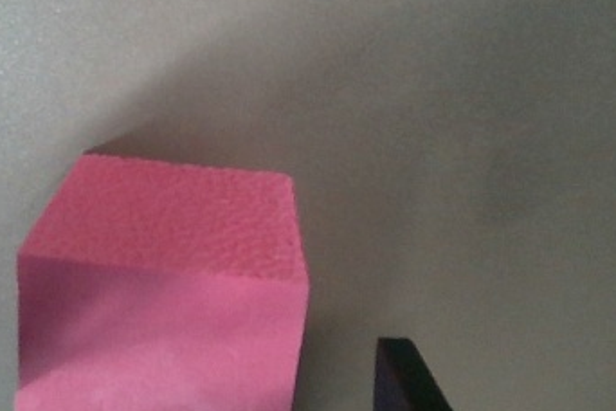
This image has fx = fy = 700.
Input: how do i move the hand so it points straight at the pink block at <161, 366>, left/right and up/down
I need it in inches. Number only. Positive means right and down.
Output: 0.0, -0.4
Input: Tell me the distance between the camera and the pink block at <161, 366>. I need it in inches. Number only.
Output: 5.7
